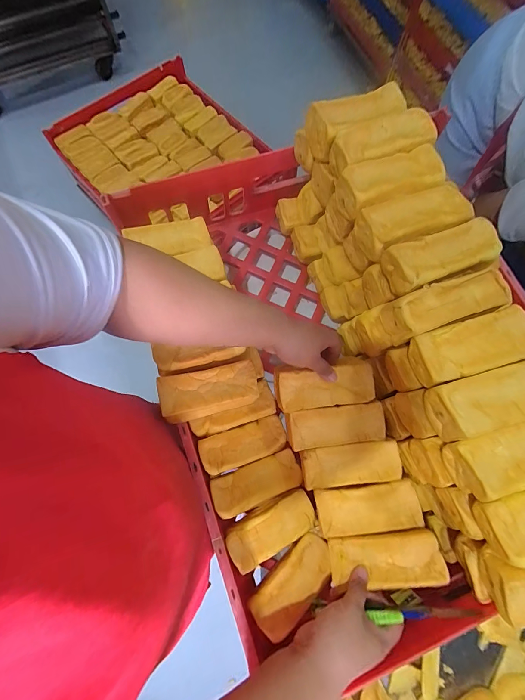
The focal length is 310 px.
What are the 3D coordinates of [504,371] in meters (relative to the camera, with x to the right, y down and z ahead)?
(0.277, 0.024, 0.351)

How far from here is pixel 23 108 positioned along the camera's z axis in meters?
1.800

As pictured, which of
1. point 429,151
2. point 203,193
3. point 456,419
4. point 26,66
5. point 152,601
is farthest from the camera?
point 26,66

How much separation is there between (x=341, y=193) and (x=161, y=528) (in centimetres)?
44.4

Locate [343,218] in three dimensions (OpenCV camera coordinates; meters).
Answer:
(0.116, -0.189, 0.439)

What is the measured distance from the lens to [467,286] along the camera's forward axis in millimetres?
372

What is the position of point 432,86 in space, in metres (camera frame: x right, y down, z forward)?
(0.827, -1.281, 1.491)

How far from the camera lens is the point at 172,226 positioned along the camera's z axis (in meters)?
0.506

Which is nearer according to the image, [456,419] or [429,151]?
[456,419]

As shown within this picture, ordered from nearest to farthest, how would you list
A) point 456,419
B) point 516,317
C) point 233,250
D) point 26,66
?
point 456,419 → point 516,317 → point 233,250 → point 26,66

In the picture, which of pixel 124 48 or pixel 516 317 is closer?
pixel 516 317

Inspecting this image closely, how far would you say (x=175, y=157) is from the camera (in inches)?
47.28

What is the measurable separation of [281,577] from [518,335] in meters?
0.434

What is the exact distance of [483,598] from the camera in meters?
0.359

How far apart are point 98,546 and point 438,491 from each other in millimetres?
401

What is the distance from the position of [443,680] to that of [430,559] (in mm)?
135

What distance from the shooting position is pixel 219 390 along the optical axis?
0.445 metres

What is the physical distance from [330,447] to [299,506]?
0.100 m

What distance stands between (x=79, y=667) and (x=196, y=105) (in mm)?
1606

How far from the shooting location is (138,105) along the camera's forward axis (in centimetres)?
120.3

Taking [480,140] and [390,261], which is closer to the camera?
[390,261]

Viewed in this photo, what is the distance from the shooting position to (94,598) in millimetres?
148

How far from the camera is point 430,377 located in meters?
0.360
